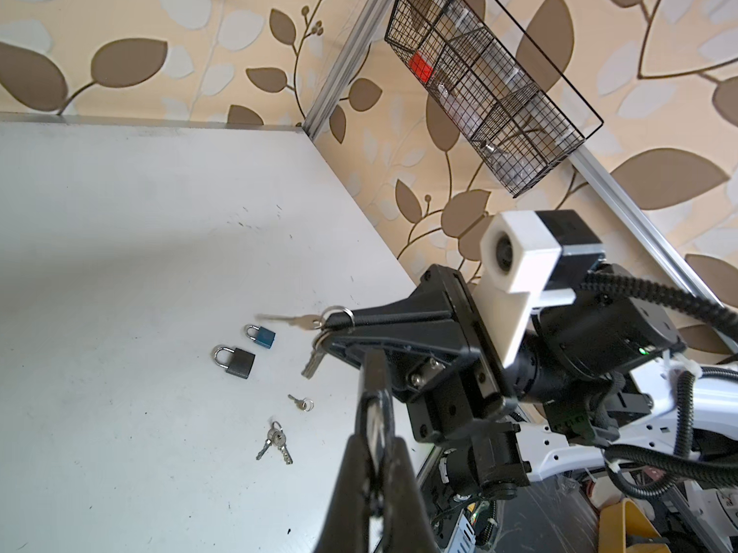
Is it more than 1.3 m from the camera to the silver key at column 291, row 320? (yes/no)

no

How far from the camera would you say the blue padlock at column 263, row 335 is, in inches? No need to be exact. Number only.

19

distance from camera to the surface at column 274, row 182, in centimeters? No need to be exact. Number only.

68

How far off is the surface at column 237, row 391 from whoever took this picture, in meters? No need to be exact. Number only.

0.43

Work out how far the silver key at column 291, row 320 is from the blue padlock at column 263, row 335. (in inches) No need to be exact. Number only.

2

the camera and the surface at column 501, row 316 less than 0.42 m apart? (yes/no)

yes

